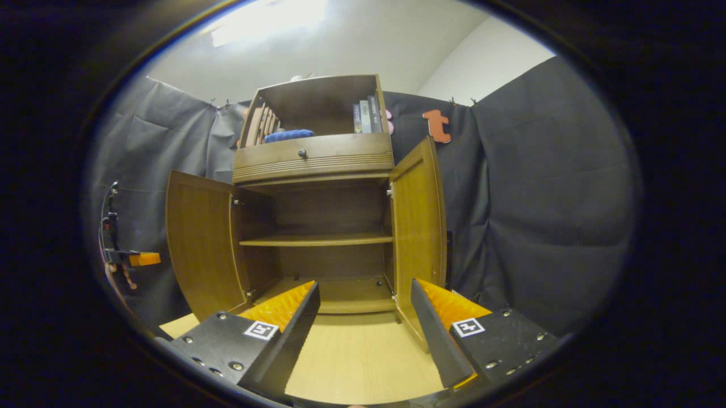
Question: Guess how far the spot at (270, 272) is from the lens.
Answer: about 521 mm

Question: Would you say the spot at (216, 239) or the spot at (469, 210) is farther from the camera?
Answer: the spot at (469, 210)

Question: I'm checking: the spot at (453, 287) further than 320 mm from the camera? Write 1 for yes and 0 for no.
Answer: 1

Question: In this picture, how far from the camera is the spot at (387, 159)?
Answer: about 404 mm

